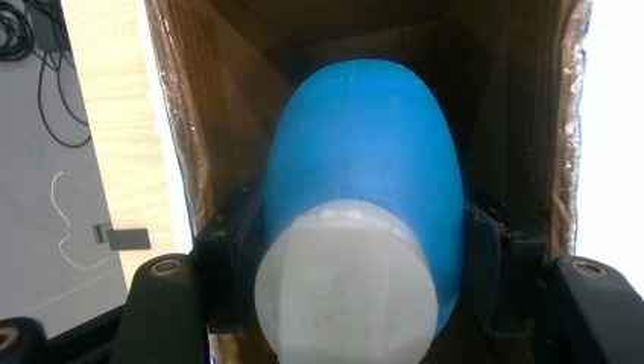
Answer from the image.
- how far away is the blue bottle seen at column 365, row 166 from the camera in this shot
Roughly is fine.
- 74 mm
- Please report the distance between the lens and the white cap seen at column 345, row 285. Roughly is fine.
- 60 mm
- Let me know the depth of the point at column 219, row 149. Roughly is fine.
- 105 mm
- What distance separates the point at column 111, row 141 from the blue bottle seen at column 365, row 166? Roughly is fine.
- 312 mm
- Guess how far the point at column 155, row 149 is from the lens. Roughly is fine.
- 297 mm
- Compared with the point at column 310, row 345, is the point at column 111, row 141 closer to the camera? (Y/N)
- N
